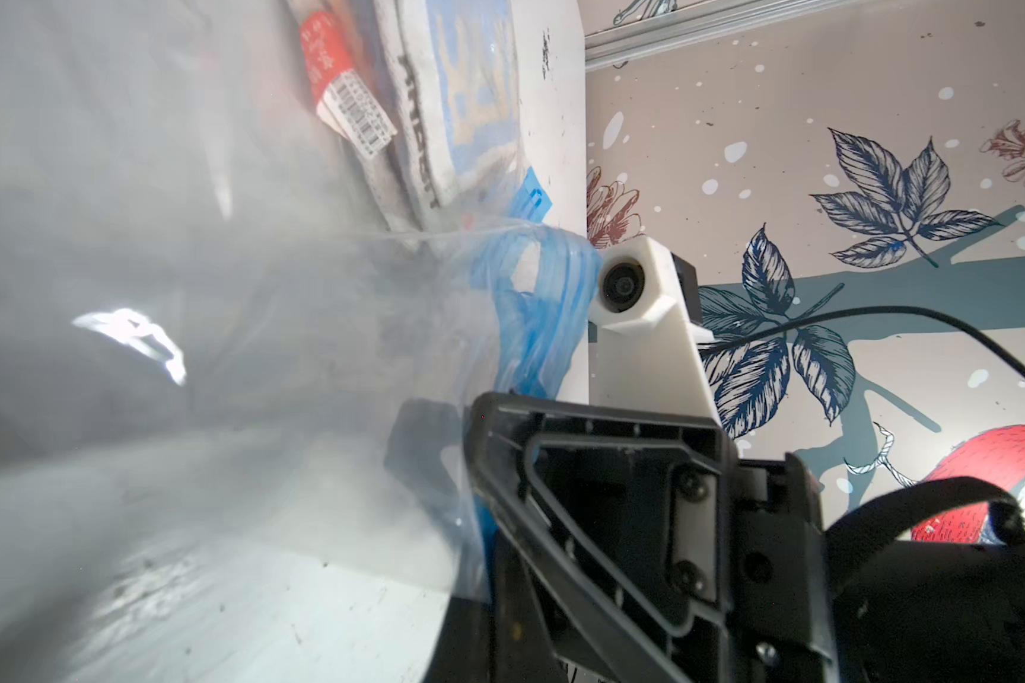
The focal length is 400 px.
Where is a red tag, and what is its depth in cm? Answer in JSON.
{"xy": [327, 57], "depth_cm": 11.0}
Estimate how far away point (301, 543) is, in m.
0.117
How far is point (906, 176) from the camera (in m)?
0.550
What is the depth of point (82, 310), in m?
0.071
